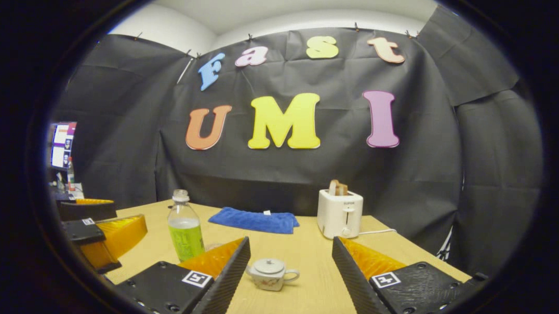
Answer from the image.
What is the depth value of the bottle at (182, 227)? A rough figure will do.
240 mm
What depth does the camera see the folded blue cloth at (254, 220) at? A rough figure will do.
646 mm
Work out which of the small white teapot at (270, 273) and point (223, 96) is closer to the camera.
the small white teapot at (270, 273)
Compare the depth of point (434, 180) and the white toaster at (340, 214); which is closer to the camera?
the white toaster at (340, 214)
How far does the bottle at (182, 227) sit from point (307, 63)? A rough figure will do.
1091 mm
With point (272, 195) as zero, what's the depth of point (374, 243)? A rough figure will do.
-410 mm
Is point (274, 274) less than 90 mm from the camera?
no
